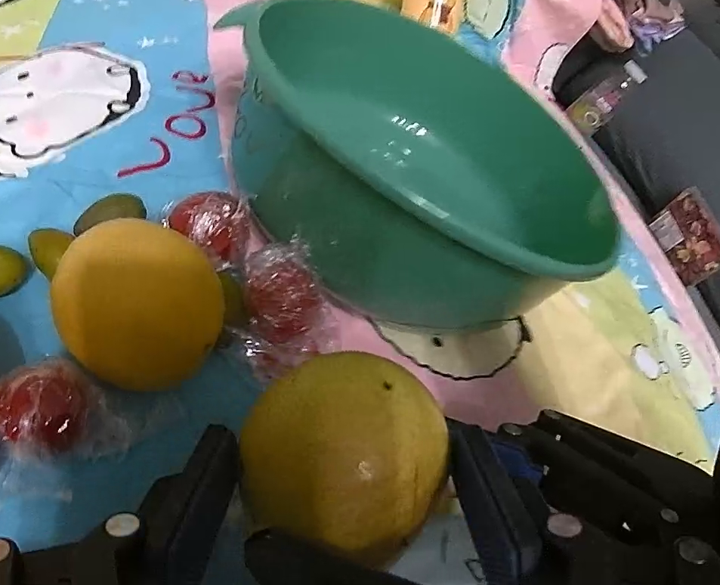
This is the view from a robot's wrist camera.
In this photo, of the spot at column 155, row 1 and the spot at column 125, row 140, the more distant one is the spot at column 155, row 1.
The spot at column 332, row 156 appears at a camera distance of 0.136 m.
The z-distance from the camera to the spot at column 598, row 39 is 0.653 m.
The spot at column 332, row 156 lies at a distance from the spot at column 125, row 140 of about 0.130 m.
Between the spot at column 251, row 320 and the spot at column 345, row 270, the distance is 0.039 m.
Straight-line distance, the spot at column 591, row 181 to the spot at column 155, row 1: 0.345 m.
